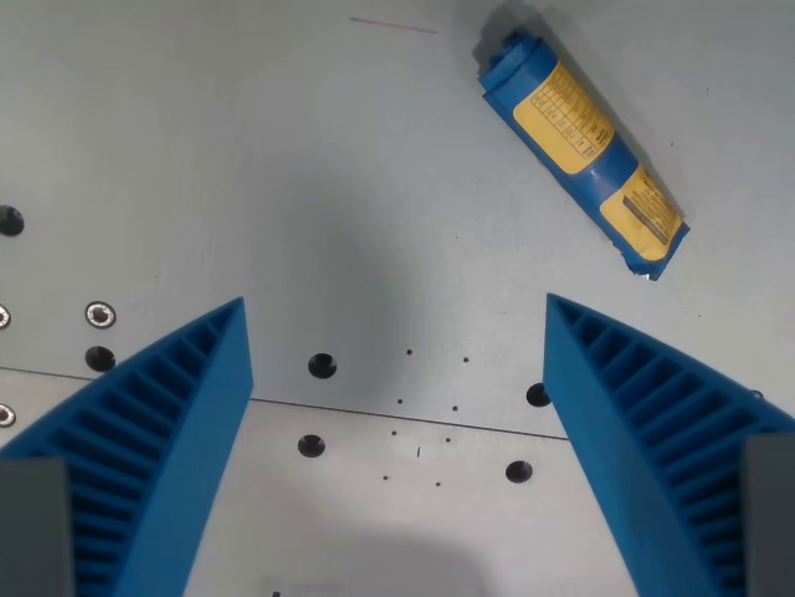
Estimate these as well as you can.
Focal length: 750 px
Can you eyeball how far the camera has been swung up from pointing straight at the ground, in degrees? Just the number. 24
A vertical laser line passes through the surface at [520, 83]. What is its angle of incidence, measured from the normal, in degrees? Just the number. 17
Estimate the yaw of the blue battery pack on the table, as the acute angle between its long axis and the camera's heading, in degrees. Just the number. 43
